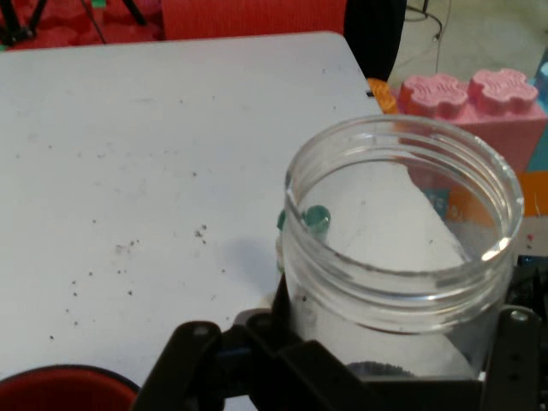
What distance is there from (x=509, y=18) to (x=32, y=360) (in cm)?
221.6

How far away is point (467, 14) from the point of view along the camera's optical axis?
2123 mm

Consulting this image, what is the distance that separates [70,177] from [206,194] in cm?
15.1

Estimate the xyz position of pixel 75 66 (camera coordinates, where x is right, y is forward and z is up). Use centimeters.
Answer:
(-28.0, 73.8, 19.7)

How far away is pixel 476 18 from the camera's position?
82.61 inches

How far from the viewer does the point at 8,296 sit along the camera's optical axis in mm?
444

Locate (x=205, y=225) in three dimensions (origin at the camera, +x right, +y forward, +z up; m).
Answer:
(-0.067, 0.505, -0.020)

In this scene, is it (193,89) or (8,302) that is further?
(193,89)

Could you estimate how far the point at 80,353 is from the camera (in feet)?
1.328

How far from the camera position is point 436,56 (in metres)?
1.902

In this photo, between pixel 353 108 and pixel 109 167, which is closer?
pixel 109 167

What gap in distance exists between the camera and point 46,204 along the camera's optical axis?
1.735 ft

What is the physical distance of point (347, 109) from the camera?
652 millimetres

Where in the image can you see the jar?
(402, 256)

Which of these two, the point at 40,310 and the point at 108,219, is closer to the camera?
the point at 40,310

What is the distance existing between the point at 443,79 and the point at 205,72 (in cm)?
57.5

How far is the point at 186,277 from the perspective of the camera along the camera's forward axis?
458mm

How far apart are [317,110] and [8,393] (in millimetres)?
460
